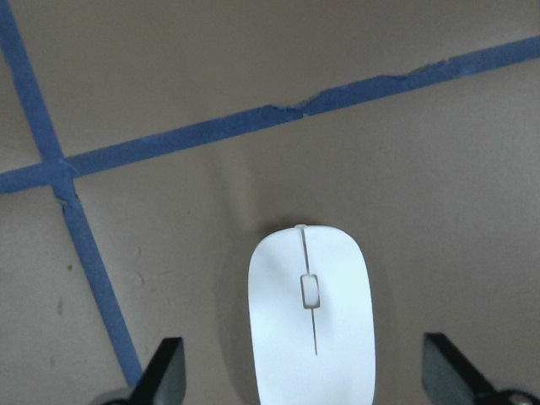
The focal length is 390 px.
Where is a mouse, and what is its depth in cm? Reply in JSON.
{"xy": [310, 328], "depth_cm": 18.7}
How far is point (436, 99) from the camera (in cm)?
19.0
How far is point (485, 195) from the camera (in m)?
0.20
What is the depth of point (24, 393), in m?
0.20
